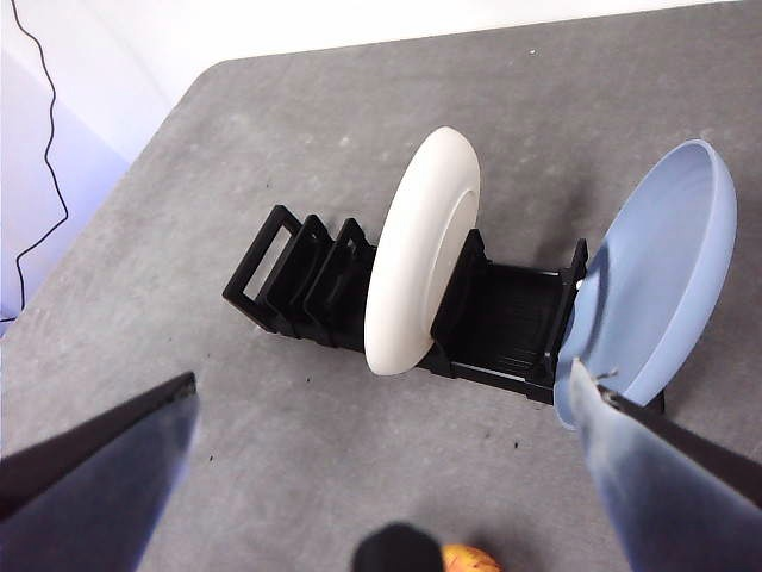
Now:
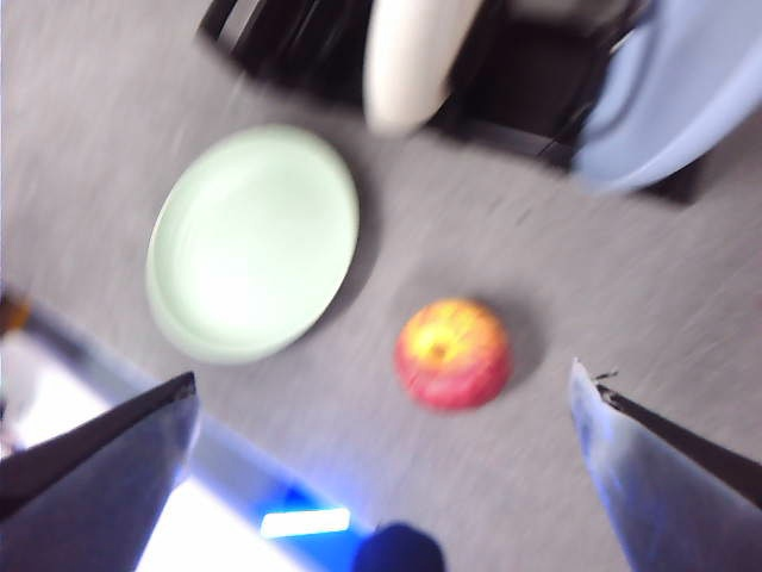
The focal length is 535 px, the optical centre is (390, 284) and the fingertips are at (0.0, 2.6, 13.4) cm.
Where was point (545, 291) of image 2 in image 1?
[544, 525]
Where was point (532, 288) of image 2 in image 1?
[530, 522]
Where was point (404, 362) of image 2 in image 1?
out of view
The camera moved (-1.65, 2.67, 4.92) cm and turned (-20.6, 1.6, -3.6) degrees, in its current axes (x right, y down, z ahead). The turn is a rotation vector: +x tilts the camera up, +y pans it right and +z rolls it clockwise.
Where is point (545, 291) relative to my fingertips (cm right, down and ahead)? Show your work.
In image 1: (544, 525)
Lens distortion: small
Corrected for the turn = (544, 525) rotated by (20.6, -1.6, 3.6) degrees = (507, 325)
Disparity in x = 507 - 545 = -38 px
Pixels from centre = 507 - 390 = 117 px
Depth = (focal length × move right - pixels from centre × move ahead) / disparity = (535 × (-1.65) - 117 × 4.92) / (-38) = (-882.75 - 575.64) / (-38) = -1458.39 / (-38) = 38.4 cm
Right of the camera = (x - centre x) × depth / focal length = (545 - 390) × 38.4 / 535 = 11.1 cm
Down from the camera = (y - centre y) × depth / focal length = (291 - 284) × 38.4 / 535 = 0.5 cm
From the fingertips = (right, down, depth) - fingertips = (11.1, 0.5, 38.4) - (0.0, 2.6, 13.4) = (11.1, -2.1, 25.0) cm
Between the fingers? no
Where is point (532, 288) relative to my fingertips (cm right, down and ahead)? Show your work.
In image 1: (530, 522)
Lens distortion: small
Corrected for the turn = (530, 522) rotated by (20.6, -1.6, 3.6) degrees = (495, 322)
Disparity in x = 495 - 532 = -37 px
Pixels from centre = 495 - 390 = 105 px
Depth = (focal length × move right - pixels from centre × move ahead) / disparity = (535 × (-1.65) - 105 × 4.92) / (-37) = (-882.75 - 516.6) / (-37) = -1399.35 / (-37) = 37.8 cm
Right of the camera = (x - centre x) × depth / focal length = (532 - 390) × 37.8 / 535 = 10.0 cm
Down from the camera = (y - centre y) × depth / focal length = (288 - 284) × 37.8 / 535 = 0.3 cm
From the fingertips = (right, down, depth) - fingertips = (10.0, 0.3, 37.8) - (0.0, 2.6, 13.4) = (10.0, -2.3, 24.4) cm
Between the fingers? no
